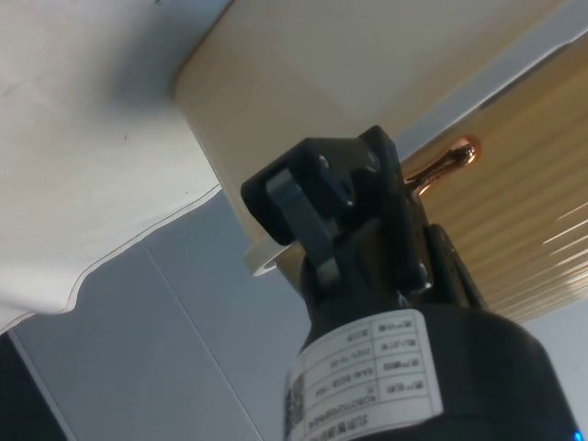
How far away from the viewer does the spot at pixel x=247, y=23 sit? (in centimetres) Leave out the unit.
32.4

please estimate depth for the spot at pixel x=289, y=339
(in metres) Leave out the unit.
1.329

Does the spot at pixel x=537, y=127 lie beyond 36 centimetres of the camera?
no

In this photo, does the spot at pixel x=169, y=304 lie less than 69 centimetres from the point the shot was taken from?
no

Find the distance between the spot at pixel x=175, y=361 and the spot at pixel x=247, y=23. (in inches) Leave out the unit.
45.9

